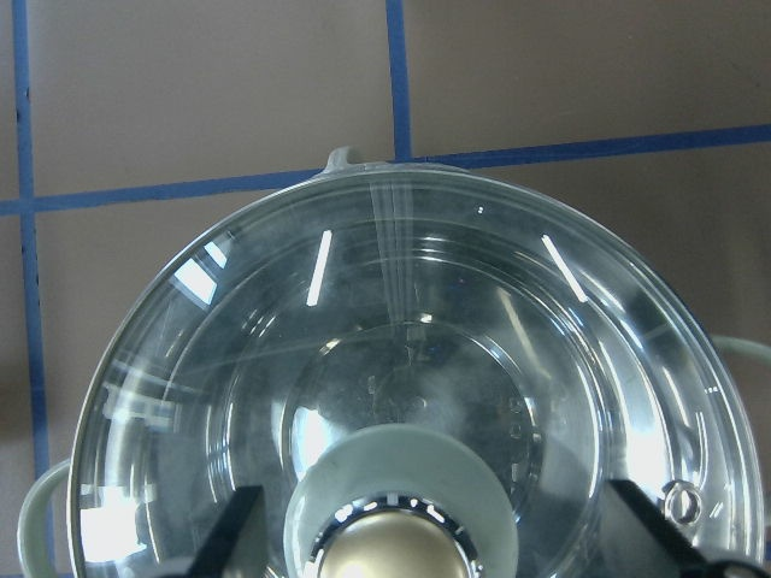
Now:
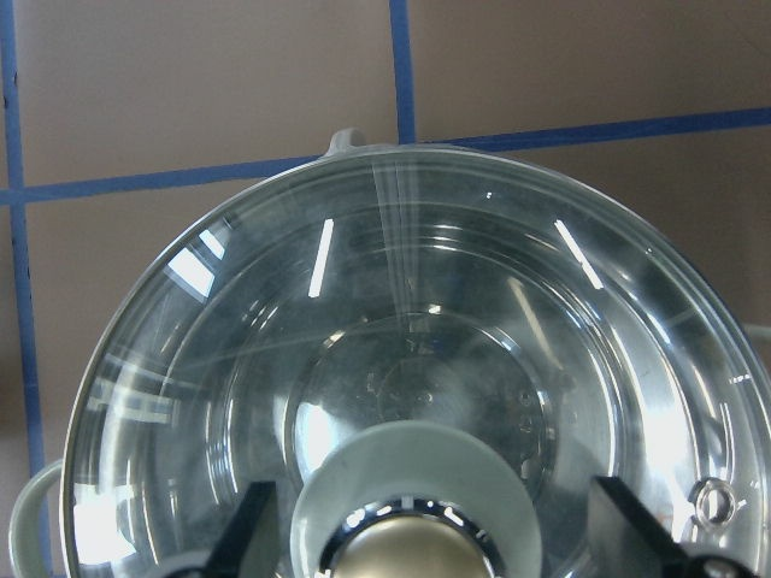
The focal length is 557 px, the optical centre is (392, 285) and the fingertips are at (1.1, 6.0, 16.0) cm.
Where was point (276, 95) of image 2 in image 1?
[278, 112]
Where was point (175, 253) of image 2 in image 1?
[181, 263]
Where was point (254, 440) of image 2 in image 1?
[252, 441]
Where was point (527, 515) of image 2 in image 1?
[505, 515]
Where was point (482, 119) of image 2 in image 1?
[475, 136]
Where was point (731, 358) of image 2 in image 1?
[703, 369]
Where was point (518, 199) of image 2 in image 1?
[504, 216]
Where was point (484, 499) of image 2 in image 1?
[466, 498]
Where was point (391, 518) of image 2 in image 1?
[376, 513]
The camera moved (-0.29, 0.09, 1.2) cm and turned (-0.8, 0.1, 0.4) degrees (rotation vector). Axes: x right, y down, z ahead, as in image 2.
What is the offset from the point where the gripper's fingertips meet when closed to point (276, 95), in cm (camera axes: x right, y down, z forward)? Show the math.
Match in image 1: (278, 112)
Lens distortion: small
Without the rotation = (278, 112) rotated by (0.8, -0.1, -0.4) degrees = (275, 104)
Parallax in y = 104 - 95 = 9 px, too small to triangulate
Depth by eye ~ 32.6 cm
Right of the camera = (x - centre x) * depth / focal length = (276 - 392) * 32.6 / 557 = -6.8 cm
Down from the camera = (y - centre y) * depth / focal length = (95 - 285) * 32.6 / 557 = -11.1 cm
Offset = (right, down, depth) - fingertips = (-6.8, -11.1, 32.6) - (1.1, 6.0, 16.0) = (-7.9, -17.1, 16.6) cm
Between the fingers? no
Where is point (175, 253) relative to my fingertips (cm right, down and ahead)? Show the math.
Match in image 1: (181, 263)
Lens distortion: small
Without the rotation = (181, 263) rotated by (0.8, -0.1, -0.4) degrees = (180, 257)
Parallax in x = 180 - 175 = 5 px, too small to triangulate
Depth by eye ~ 19.2 cm
Right of the camera = (x - centre x) * depth / focal length = (175 - 392) * 19.2 / 557 = -7.5 cm
Down from the camera = (y - centre y) * depth / focal length = (253 - 285) * 19.2 / 557 = -1.1 cm
Offset = (right, down, depth) - fingertips = (-7.5, -1.1, 19.2) - (1.1, 6.0, 16.0) = (-8.6, -7.1, 3.2) cm
Between the fingers? no
